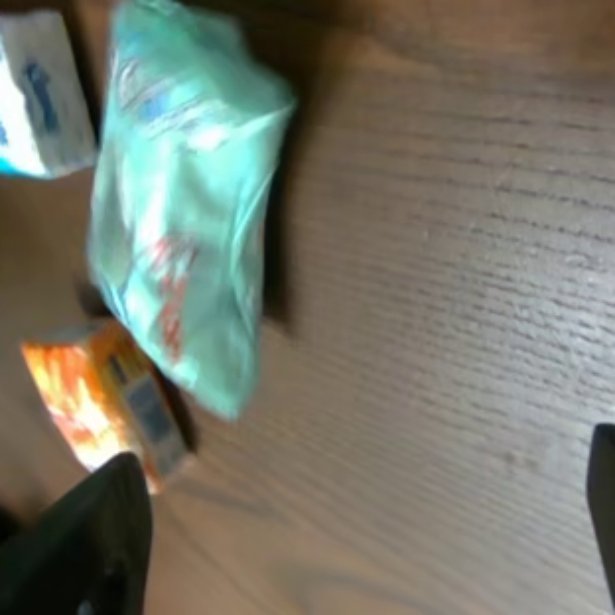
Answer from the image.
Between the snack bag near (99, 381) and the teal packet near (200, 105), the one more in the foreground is the teal packet.
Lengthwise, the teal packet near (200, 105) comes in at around 0.102m.
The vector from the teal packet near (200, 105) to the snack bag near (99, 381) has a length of 0.142m.
